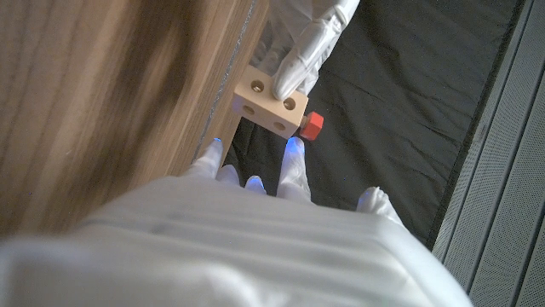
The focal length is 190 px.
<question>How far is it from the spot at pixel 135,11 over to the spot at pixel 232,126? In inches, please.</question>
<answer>16.5</answer>
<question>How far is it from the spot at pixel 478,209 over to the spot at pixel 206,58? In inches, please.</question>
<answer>66.3</answer>
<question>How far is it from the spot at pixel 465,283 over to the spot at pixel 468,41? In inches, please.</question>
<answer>50.3</answer>
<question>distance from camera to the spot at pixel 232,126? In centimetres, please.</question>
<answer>58.6</answer>
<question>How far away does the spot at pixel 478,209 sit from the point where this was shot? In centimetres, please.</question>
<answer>118.7</answer>
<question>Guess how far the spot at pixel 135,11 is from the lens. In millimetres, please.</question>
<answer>168</answer>
